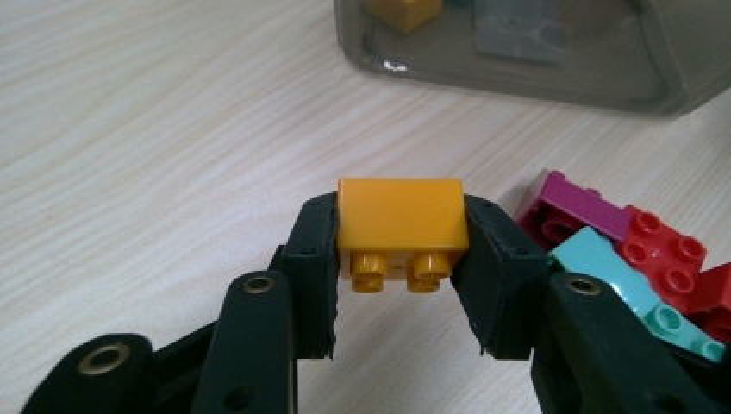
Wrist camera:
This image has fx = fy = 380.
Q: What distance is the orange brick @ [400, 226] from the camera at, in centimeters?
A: approximately 9.2 cm
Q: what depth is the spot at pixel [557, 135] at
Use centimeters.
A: approximately 19.1 cm
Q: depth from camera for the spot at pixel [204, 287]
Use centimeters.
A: approximately 14.4 cm
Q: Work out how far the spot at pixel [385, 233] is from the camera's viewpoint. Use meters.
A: approximately 0.090 m
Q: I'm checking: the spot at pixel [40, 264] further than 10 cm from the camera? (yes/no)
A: yes
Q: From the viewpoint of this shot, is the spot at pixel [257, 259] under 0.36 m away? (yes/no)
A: yes
